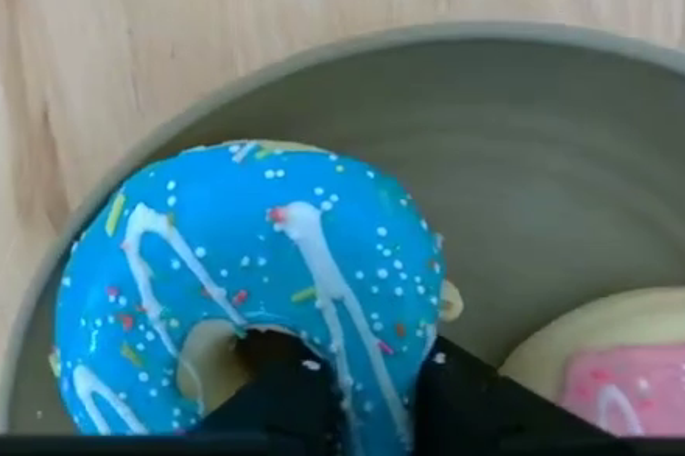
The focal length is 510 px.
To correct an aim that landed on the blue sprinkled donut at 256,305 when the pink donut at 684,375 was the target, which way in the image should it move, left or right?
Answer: Right
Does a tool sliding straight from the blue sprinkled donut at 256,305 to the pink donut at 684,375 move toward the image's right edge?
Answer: Yes
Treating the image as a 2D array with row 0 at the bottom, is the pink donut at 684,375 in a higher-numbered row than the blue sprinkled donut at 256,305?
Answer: No
